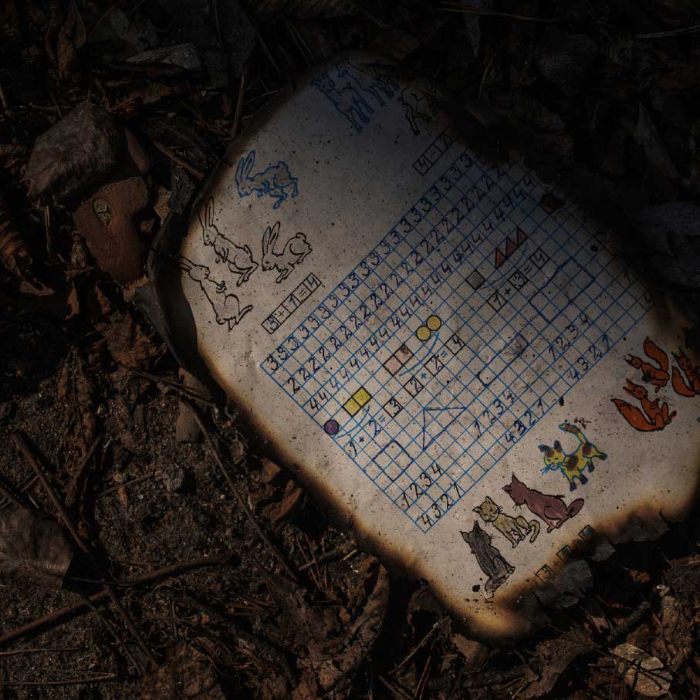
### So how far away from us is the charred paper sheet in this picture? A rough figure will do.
Approx. 0.28 meters

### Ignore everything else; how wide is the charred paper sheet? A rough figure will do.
Approx. 0.13 meters

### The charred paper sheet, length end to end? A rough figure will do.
Approx. 0.19 meters

